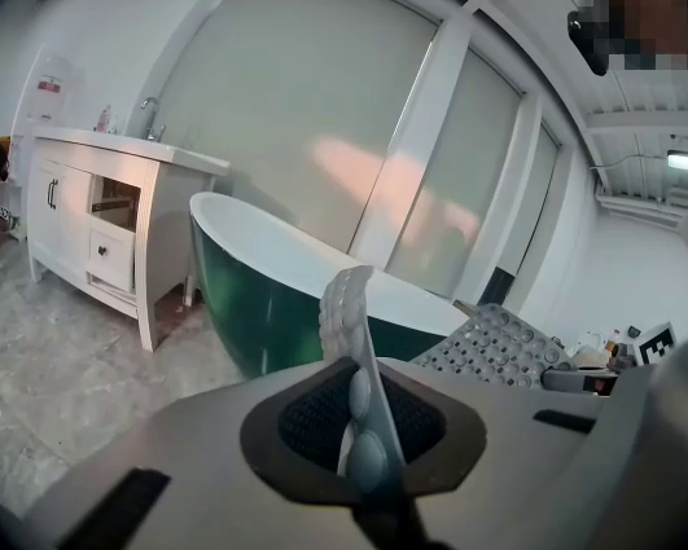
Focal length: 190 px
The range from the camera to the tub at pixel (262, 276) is 13.6 in.
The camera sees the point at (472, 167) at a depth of 46.7 in.
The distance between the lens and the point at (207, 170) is 26.1 in.
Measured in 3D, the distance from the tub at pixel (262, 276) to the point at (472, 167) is 63.9 in.
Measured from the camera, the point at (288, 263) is 35.9 in away.
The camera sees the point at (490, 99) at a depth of 38.6 in.
